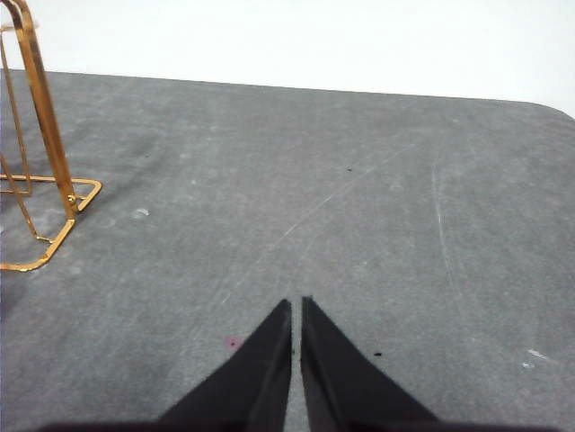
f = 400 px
Assess if the spot at (21, 345) is at a larger distance from the camera than the spot at (57, 44).
no
Quick one: depth of the spot at (166, 262), in millimetres? Roughly is fine. Number only.
308
How far is the spot at (260, 55) away from the spot at (433, 259), in millimetres? Roughly is fine. Number only.
461
Which one is more distant from the lens: the spot at (260, 55) or the spot at (433, 259)?
spot at (260, 55)
which is deeper the spot at (149, 144) or the spot at (191, 98)
spot at (191, 98)
How far from the spot at (21, 345) is the spot at (191, 98), in millimetres? Roughly is fine. Number only.
445
